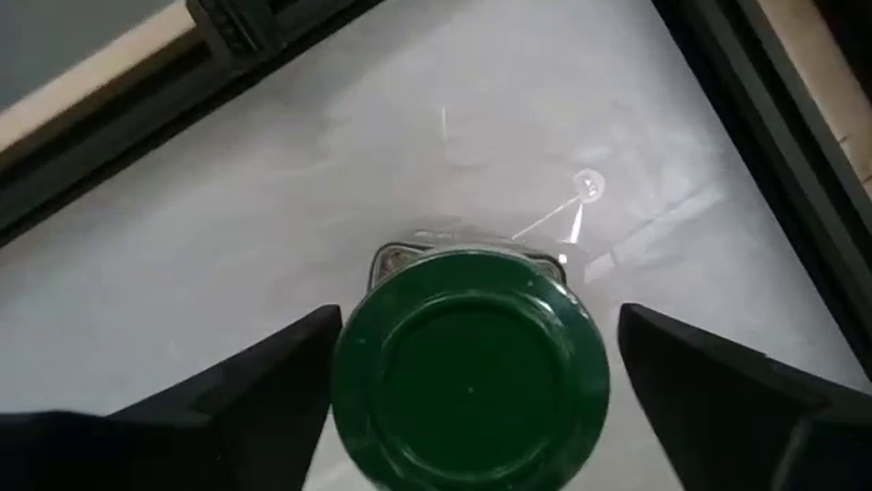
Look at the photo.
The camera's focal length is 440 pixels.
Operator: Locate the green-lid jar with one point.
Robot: (469, 368)
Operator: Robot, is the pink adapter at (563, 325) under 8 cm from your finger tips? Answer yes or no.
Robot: pink adapter not visible
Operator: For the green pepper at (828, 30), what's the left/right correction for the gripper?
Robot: not in view
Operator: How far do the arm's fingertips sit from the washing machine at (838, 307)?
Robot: washing machine not found
